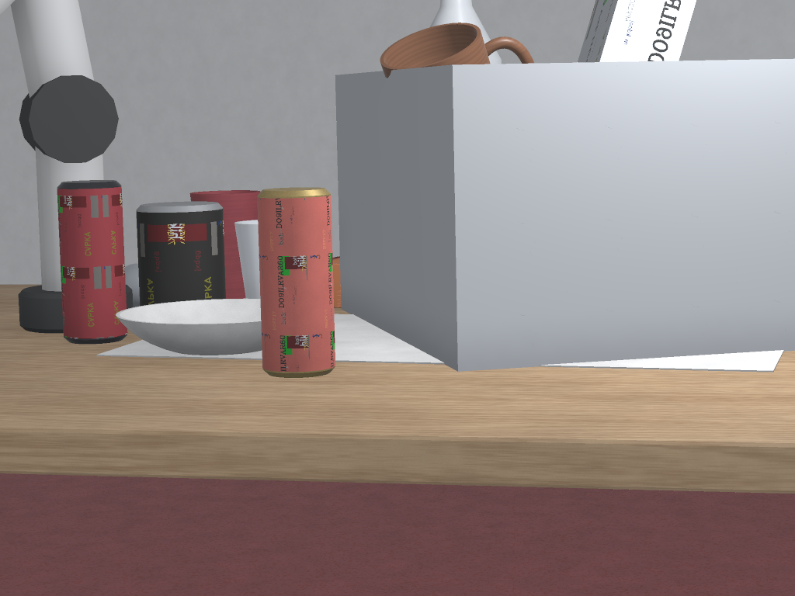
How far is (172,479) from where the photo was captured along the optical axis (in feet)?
12.73

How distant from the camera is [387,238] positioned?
1436 mm

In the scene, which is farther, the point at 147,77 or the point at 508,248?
the point at 147,77

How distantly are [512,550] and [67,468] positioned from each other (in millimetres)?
2222

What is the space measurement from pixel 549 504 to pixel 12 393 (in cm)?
247.3

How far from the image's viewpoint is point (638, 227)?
126.5cm

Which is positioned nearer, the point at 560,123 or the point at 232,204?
the point at 560,123

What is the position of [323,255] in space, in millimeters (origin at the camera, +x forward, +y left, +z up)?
(1226, 53, 30)

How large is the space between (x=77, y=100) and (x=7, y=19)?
5.21 metres

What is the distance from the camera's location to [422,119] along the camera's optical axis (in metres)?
1.30

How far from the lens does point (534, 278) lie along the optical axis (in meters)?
1.25

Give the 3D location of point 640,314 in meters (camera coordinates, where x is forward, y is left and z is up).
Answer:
(1.273, -0.180, -0.012)

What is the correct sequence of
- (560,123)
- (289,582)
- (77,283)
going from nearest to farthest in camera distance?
(560,123) → (77,283) → (289,582)

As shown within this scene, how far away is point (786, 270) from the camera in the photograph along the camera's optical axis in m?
1.30

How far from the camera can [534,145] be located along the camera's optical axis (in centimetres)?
123.9

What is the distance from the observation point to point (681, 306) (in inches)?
50.41

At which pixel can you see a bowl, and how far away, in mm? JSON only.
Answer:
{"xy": [199, 334], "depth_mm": 1303}

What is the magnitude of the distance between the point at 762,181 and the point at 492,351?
243 millimetres
